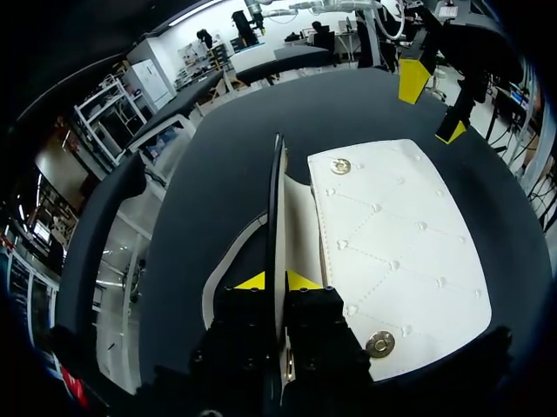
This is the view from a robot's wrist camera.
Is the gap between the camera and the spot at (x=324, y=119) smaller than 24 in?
yep
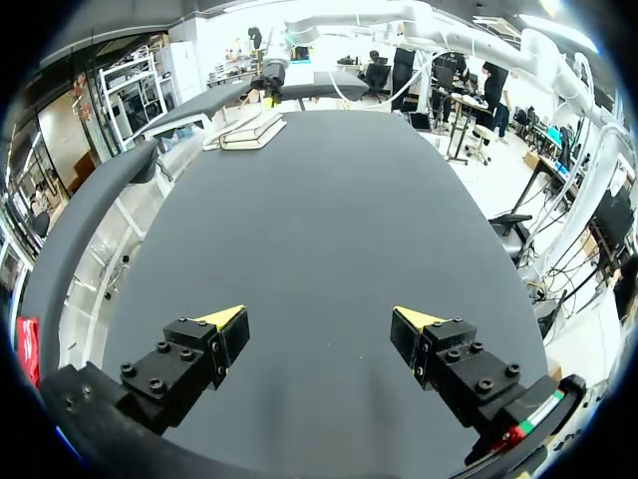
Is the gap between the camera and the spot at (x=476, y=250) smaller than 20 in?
yep
